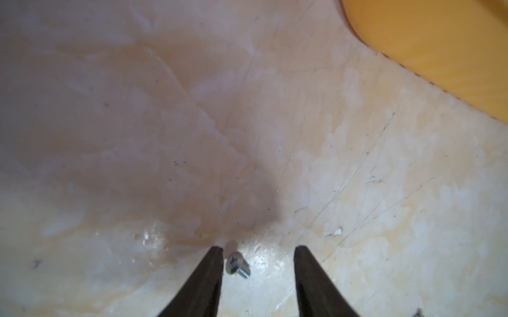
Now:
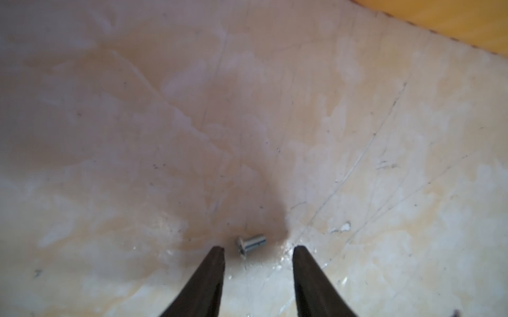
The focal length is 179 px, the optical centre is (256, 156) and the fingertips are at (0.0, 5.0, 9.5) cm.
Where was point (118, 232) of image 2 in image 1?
[129, 226]
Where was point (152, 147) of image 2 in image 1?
[175, 144]
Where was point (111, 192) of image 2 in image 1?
[128, 185]
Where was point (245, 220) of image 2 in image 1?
[253, 221]
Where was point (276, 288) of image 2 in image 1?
[274, 286]
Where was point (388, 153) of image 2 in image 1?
[377, 169]
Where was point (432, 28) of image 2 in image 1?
[417, 72]
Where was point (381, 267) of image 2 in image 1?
[364, 269]
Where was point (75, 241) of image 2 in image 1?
[83, 232]
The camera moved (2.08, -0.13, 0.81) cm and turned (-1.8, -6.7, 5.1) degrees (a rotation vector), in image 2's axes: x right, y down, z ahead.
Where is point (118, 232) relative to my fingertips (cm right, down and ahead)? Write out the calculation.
Match in image 1: (129, 226)
Lens distortion: small
Without the rotation = (129, 226) rotated by (1.8, 6.7, -5.1) degrees = (165, 224)
Disparity in x = 165 - 118 = 47 px
Pixels from centre = 165 - 256 = -91 px
Depth = (focal length * move right - pixels from centre * move ahead) / disparity = (179 * 2.08 - (-91) * 0.81) / 47 = (372.32 - (-73.71)) / 47 = 446.03 / 47 = 9.5 cm
Right of the camera ≈ -7.3 cm
Down from the camera ≈ 3.8 cm
Offset = (right, down, depth) - fingertips = (-7.3, 3.8, 9.5) - (0.0, 5.0, 9.5) = (-7.3, -1.2, 0.0) cm
Between the fingers? no
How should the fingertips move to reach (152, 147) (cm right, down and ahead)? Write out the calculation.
Match in image 1: (175, 144)
Lens distortion: small
Without the rotation = (175, 144) rotated by (1.8, 6.7, -5.1) degrees = (198, 145)
Disparity in x = 198 - 152 = 46 px
Pixels from centre = 198 - 256 = -58 px
Depth = (focal length * move right - pixels from centre * move ahead) / disparity = (179 * 2.08 - (-58) * 0.81) / 46 = (372.32 - (-46.98)) / 46 = 419.3 / 46 = 9.1 cm
Right of the camera = (x - centre x) * depth / focal length = (152 - 256) * 9.1 / 179 = -5.3 cm
Down from the camera = (y - centre y) * depth / focal length = (147 - 156) * 9.1 / 179 = -0.5 cm
Offset = (right, down, depth) - fingertips = (-5.3, -0.5, 9.1) - (0.0, 5.0, 9.5) = (-5.3, -5.5, -0.4) cm
Between the fingers? no
